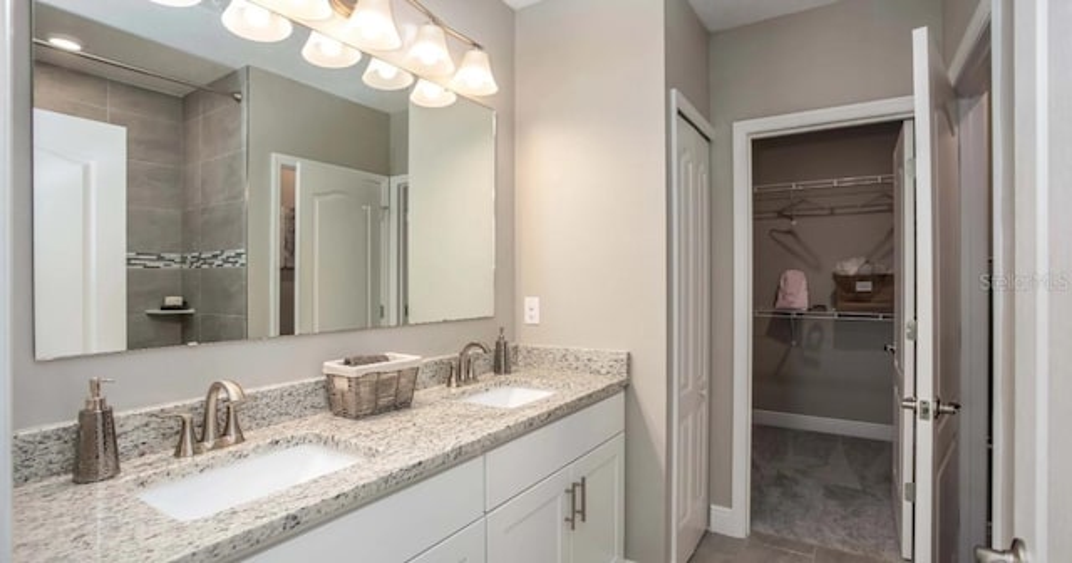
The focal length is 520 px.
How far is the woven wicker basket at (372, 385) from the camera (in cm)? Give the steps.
Endpoints: (324, 388), (417, 379)
True size ≈ 27.4 cm
Size in the image = √((417 − 324)² + (388 − 379)²) = 93 px
Depth = focal length × true size / size in the image = 520 × 27.4 / 93 = 153.2 cm
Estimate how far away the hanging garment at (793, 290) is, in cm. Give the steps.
Endpoints: (791, 269), (791, 311)
True size ≈ 33.9 cm
Size in the image = 311 − 269 = 42 px
Depth = focal length × true size / size in the image = 520 × 33.9 / 42 = 419.7 cm
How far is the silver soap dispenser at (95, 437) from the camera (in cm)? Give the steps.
Endpoints: (91, 378), (96, 482)
True size ≈ 20.9 cm
Size in the image = √((96 − 91)² + (482 − 378)²) = 104 px
Depth = focal length × true size / size in the image = 520 × 20.9 / 104 = 104.5 cm
